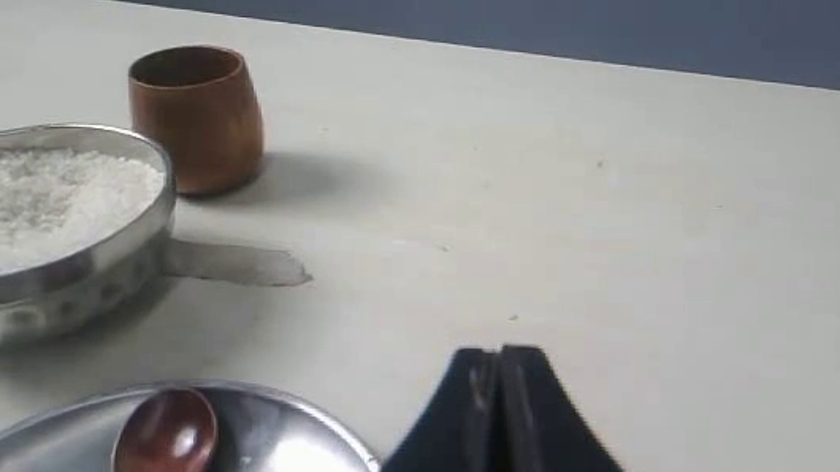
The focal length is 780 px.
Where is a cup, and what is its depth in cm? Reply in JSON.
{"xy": [195, 106], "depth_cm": 44.8}
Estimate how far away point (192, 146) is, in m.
0.459
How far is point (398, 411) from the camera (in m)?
0.349
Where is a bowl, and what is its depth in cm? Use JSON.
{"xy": [48, 298], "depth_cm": 33.7}
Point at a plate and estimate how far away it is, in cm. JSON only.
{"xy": [290, 468], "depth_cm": 31.4}
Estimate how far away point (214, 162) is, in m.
0.472
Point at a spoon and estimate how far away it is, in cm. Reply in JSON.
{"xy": [167, 441], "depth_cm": 31.8}
